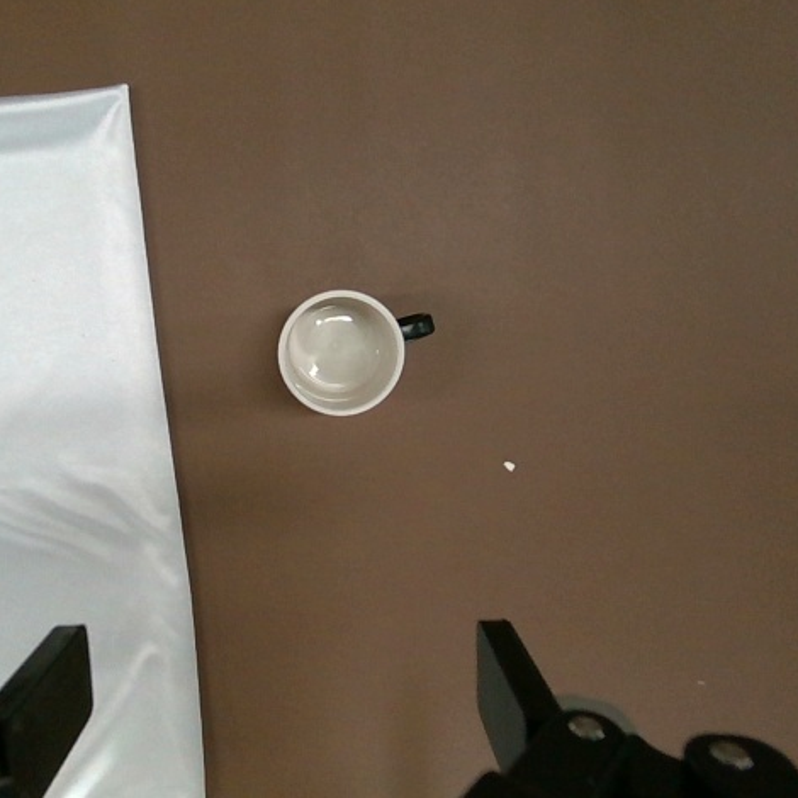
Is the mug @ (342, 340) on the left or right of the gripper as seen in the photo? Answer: Right
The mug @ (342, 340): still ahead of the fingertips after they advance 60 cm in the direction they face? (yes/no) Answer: No
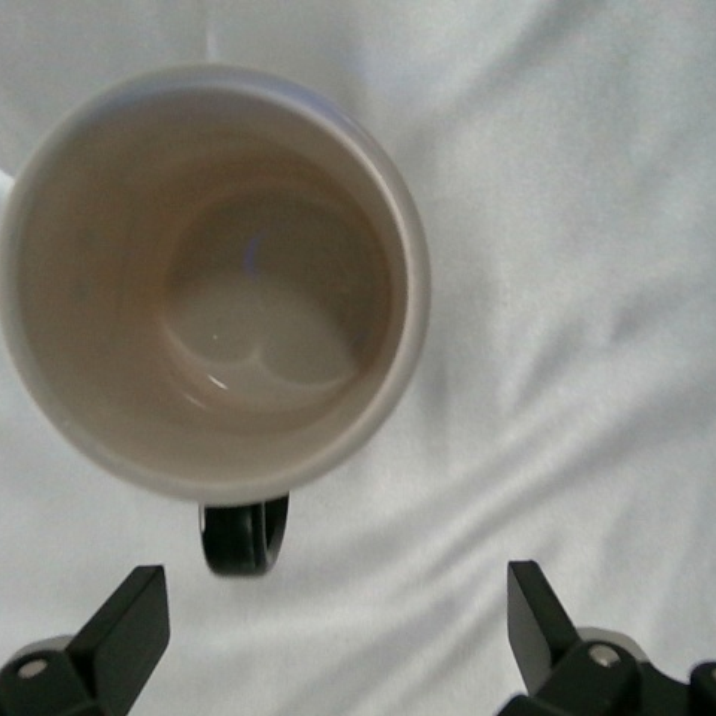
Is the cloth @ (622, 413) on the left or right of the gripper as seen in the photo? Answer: Right
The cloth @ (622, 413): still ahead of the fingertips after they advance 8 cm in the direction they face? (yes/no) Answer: No
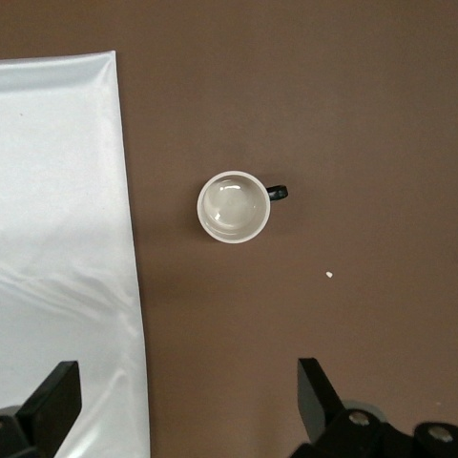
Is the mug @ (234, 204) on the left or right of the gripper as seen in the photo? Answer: Right
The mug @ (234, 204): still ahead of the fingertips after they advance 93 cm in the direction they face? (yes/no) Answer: No
